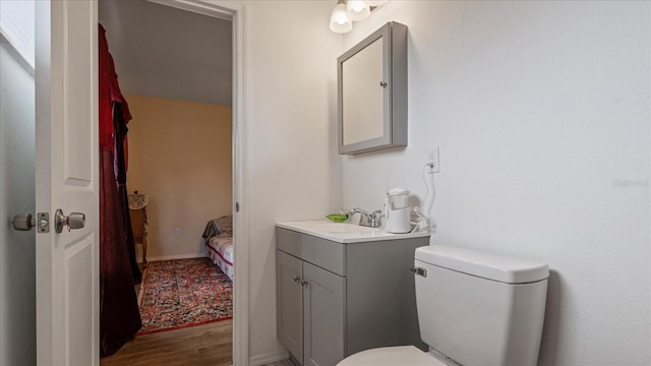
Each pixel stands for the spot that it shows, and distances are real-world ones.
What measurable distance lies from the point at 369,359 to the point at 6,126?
1.26 metres

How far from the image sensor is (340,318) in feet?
4.40

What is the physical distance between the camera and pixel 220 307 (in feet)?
8.98

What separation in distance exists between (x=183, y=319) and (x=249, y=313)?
92 centimetres

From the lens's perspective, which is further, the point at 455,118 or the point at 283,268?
the point at 283,268

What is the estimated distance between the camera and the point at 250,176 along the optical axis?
6.20 ft

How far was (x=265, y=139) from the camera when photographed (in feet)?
6.36

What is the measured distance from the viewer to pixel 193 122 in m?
4.79

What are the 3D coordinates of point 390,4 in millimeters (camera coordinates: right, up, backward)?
(350, 967, -1774)

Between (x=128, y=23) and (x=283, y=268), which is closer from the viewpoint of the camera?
(x=283, y=268)

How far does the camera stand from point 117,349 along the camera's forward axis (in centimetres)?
204

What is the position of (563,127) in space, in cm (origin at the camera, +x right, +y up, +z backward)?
(74, 17, -102)

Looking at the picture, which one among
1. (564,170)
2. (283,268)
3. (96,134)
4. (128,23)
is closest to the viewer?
(564,170)

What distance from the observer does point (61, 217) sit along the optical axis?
88 centimetres

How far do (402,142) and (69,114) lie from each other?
1323 mm

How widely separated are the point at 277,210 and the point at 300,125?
548 mm

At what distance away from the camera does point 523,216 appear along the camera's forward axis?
1123mm

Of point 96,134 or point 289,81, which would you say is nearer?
point 96,134

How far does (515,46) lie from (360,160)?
1.01m

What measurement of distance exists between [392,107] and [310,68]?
0.70 m

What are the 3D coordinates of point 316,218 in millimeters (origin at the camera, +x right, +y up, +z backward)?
(-55, -223, -2082)

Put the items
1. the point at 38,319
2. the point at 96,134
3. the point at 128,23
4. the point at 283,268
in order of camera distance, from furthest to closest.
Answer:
the point at 128,23 → the point at 283,268 → the point at 96,134 → the point at 38,319

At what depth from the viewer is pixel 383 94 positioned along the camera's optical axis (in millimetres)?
1663
